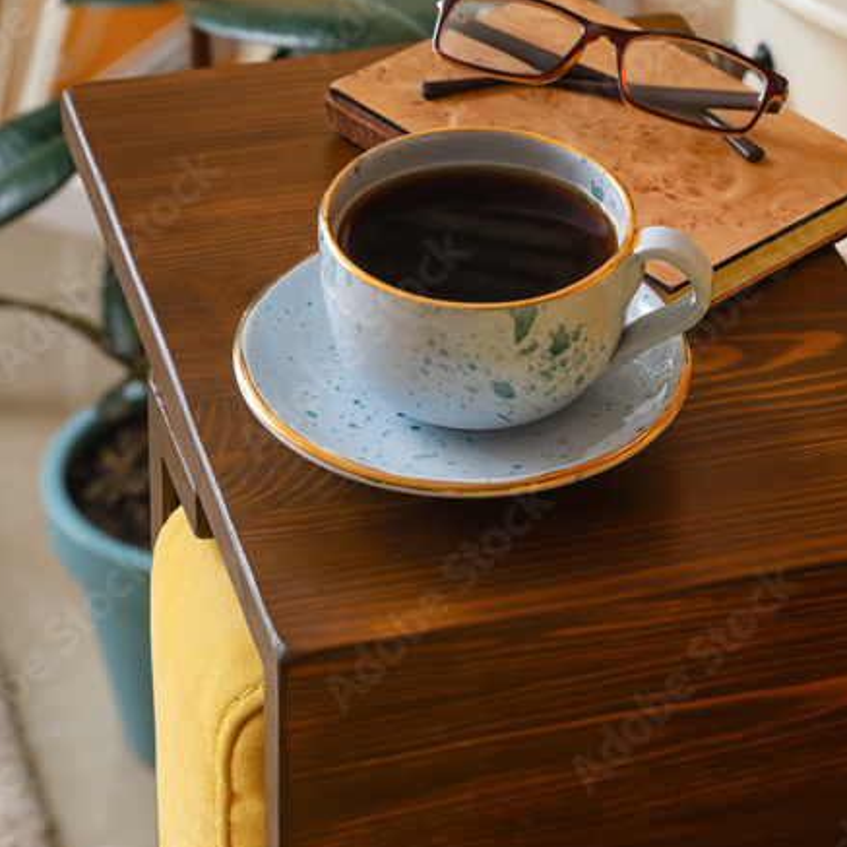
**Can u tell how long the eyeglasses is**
It measures roughly 134 mm.

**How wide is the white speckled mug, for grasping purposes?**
Something like 119 mm.

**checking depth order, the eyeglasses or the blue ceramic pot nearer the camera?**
I'd say the eyeglasses.

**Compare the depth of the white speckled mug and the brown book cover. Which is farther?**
The brown book cover, by depth.

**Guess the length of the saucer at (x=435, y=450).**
Best guess, 136 mm.

